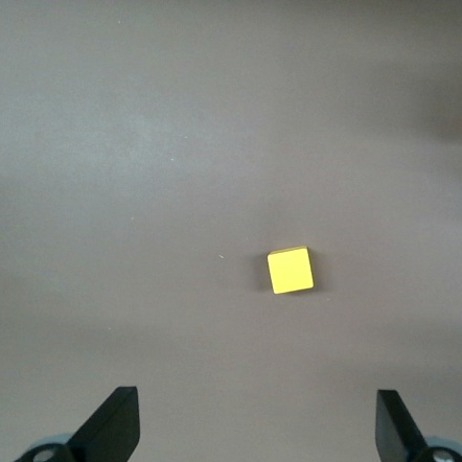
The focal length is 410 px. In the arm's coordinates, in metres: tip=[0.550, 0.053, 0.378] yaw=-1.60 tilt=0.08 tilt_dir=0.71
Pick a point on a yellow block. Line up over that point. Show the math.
Yellow block: pixel (291, 274)
Going straight down, the gripper lands at: (290, 284)
Gap right in the picture ≈ 0.002 m
Gap up in the picture ≈ 0.012 m
Picture right, in the arm's axes = (cos(yaw), sin(yaw)) = (cos(-1.60), sin(-1.60)) = (-0.029, -1.000)
Picture up, in the arm's axes = (-sin(yaw), cos(yaw)) = (1.000, -0.029)
Move = gap right * picture right + gap up * picture up = 0.002 * (-0.029, -1.000) + 0.012 * (1.000, -0.029) = (0.012, -0.002) m
New position = tip + move = (0.550, 0.053) + (0.012, -0.002) = (0.562, 0.051) m
Length of the move = sqrt(0.012^2 + (-0.002)^2) = 0.012 m
Lined up before moving (within 0.02 m)? 0.012 < 0.02, so yes
